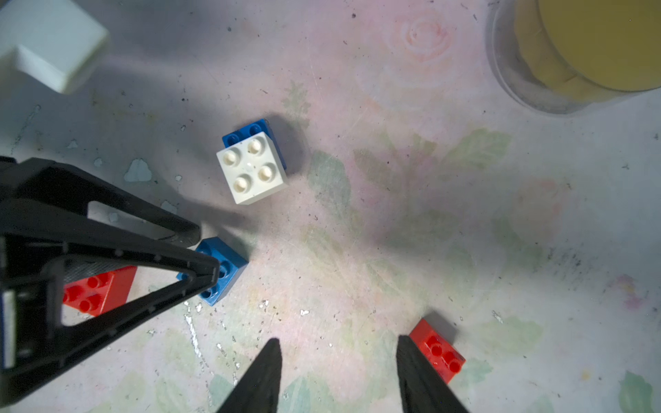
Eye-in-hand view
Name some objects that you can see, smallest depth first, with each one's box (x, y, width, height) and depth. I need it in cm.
- clear plastic container: [488, 0, 173, 115], 14.2 cm
- white toy brick: [216, 132, 72, 73], 14.3 cm
- blue toy brick: [222, 119, 64, 51], 16.2 cm
- red toy brick: [409, 319, 56, 65], 16.3 cm

